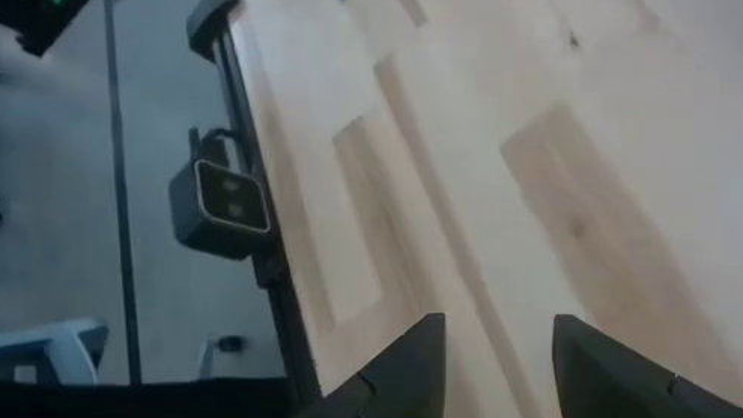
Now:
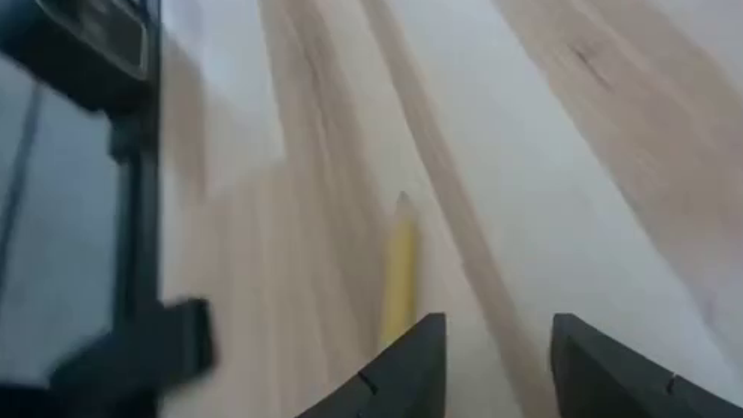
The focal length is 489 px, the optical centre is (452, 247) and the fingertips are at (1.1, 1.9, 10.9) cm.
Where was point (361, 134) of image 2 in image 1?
[432, 284]
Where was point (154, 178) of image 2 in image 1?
[295, 309]
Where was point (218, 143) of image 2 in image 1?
[334, 284]
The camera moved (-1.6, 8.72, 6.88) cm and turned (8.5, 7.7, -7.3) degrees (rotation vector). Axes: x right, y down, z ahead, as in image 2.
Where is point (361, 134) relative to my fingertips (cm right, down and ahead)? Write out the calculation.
Match in image 1: (432, 284)
Lens distortion: small
Without the rotation = (432, 284) rotated by (-8.5, -7.7, 7.3) degrees = (355, 352)
Disparity in y = 352 - 134 = 218 px
Pixels from centre = 352 - 247 = 105 px
Depth = (focal length * move down - pixels from centre * move ahead) / disparity = (489 * 8.72 - 105 * 6.88) / 218 = (4264.08 - 722.4) / 218 = 3541.68 / 218 = 16.2 cm
Right of the camera = (x - centre x) * depth / focal length = (361 - 452) * 16.2 / 489 = -3.0 cm
Down from the camera = (y - centre y) * depth / focal length = (134 - 247) * 16.2 / 489 = -3.7 cm
From the fingertips = (right, down, depth) - fingertips = (-3.0, -3.7, 16.2) - (1.1, 1.9, 10.9) = (-4.1, -5.6, 5.3) cm
If I closed now, would that point be between the fingertips? no
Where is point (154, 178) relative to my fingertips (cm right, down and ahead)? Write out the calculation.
Match in image 1: (295, 309)
Lens distortion: small
Without the rotation = (295, 309) rotated by (-8.5, -7.7, 7.3) degrees = (201, 363)
Disparity in y = 363 - 178 = 185 px
Pixels from centre = 363 - 247 = 116 px
Depth = (focal length * move down - pixels from centre * move ahead) / disparity = (489 * 8.72 - 116 * 6.88) / 185 = (4264.08 - 798.08) / 185 = 3466 / 185 = 18.7 cm
Right of the camera = (x - centre x) * depth / focal length = (154 - 452) * 18.7 / 489 = -11.4 cm
Down from the camera = (y - centre y) * depth / focal length = (178 - 247) * 18.7 / 489 = -2.6 cm
From the fingertips = (right, down, depth) - fingertips = (-11.4, -2.6, 18.7) - (1.1, 1.9, 10.9) = (-12.5, -4.5, 7.8) cm
If I closed now, would that point be between the fingertips? no
